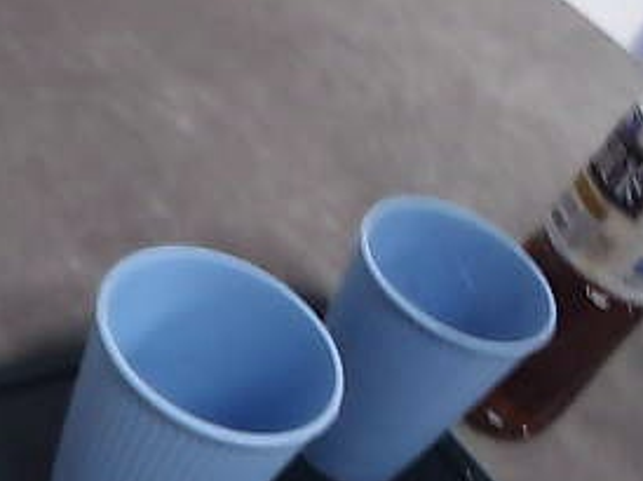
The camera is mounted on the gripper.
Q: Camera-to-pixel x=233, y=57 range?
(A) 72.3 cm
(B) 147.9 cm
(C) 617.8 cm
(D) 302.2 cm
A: (A)
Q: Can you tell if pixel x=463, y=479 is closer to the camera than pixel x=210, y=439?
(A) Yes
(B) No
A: (B)
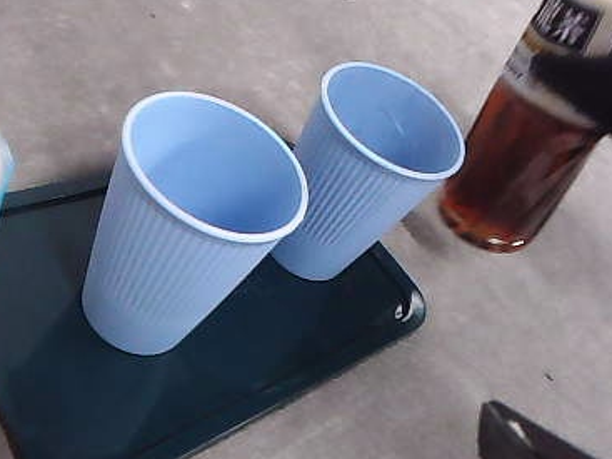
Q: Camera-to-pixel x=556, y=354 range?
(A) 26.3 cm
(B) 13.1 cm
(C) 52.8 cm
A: (C)
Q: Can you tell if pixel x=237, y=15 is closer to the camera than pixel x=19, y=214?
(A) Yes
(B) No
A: (B)
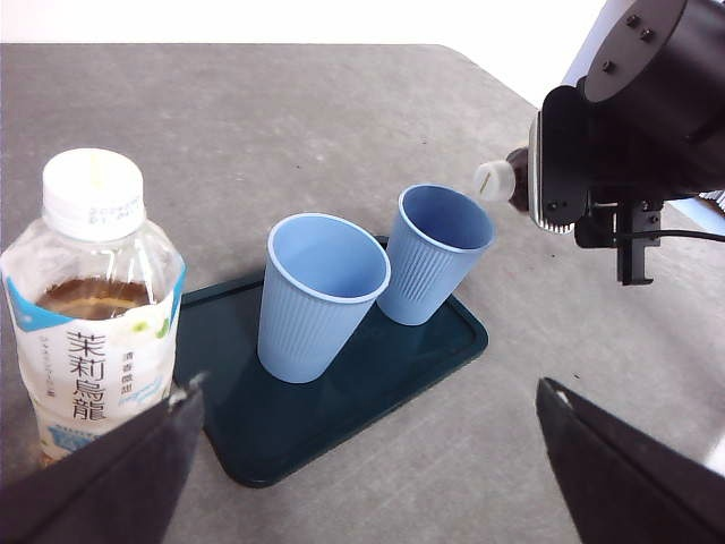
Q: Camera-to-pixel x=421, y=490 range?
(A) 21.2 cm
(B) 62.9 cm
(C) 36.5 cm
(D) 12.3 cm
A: (C)
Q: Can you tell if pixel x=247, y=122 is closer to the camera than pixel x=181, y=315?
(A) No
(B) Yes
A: (A)
